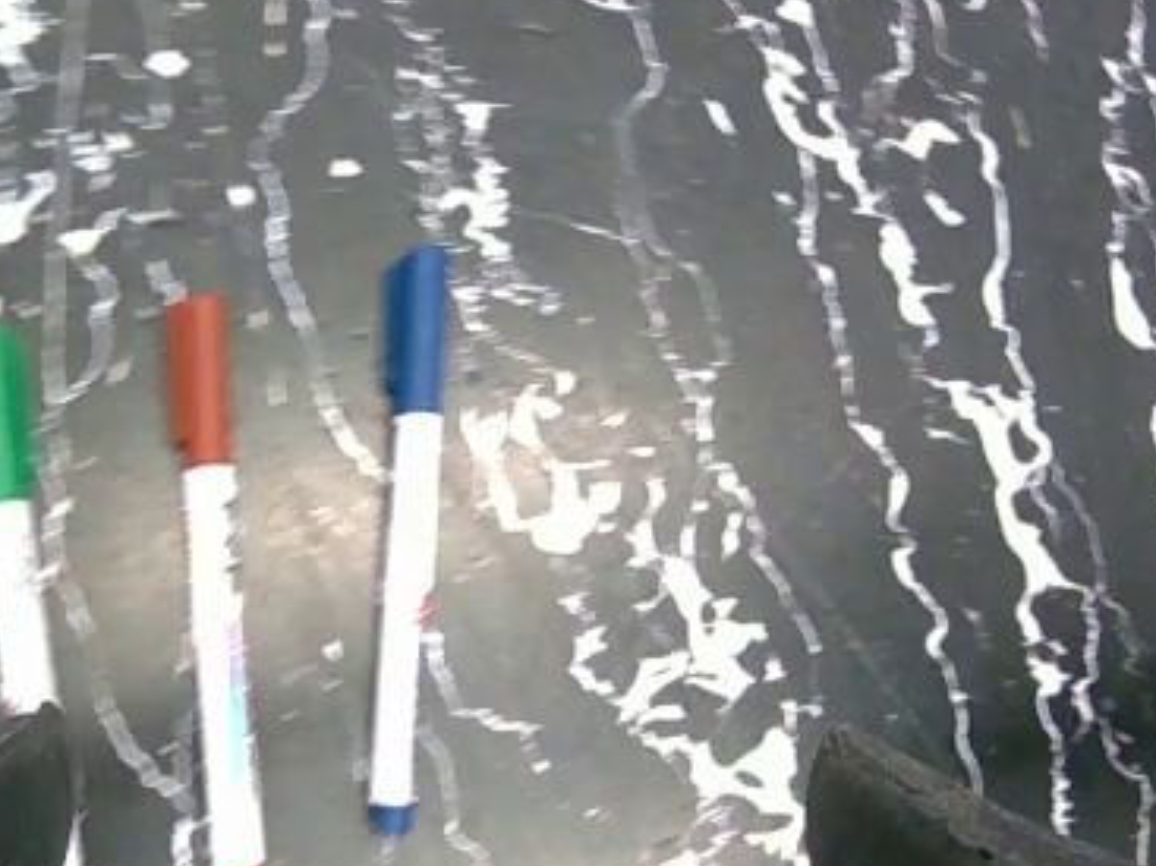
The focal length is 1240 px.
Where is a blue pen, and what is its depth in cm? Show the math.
Position in the image: (395, 615)
Opposite edges: (398, 833), (417, 251)
Size in pixels = sqrt((417 - 398)^2 + (833 - 251)^2) = 582 px
True size: about 13.9 cm
Distance = focal length * true size / size in pixels = 1240 * 13.9 / 582 = 29.6 cm
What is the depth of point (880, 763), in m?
0.127
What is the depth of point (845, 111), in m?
0.334
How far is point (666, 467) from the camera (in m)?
0.317
